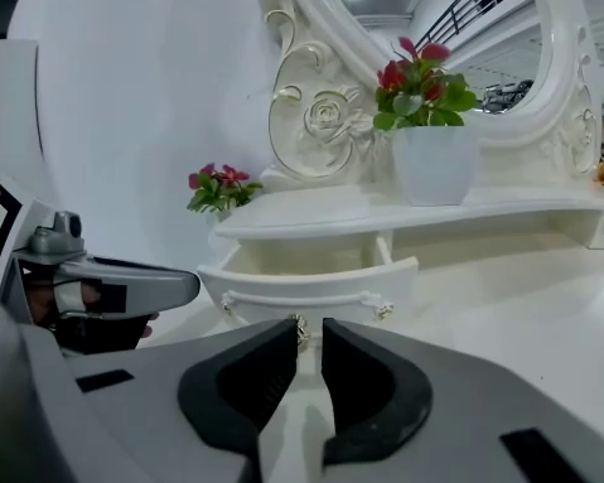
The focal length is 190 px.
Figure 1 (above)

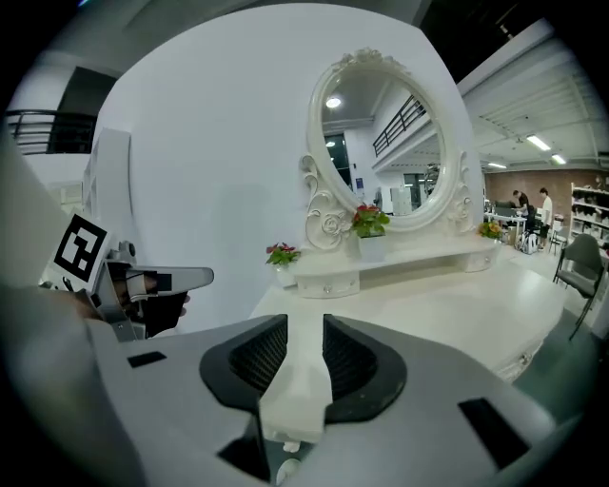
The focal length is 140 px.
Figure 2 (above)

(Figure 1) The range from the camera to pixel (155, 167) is 12.7 in.
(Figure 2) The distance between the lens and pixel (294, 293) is 16.4 in.
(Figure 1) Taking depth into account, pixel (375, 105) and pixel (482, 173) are 6.8 in apart.
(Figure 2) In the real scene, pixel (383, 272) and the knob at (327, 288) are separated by 8.0 in, point to point.
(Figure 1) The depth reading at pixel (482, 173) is 7.3 in.
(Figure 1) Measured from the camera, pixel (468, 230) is 8.8 in away.
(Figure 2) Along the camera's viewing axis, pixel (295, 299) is 15.3 in out.
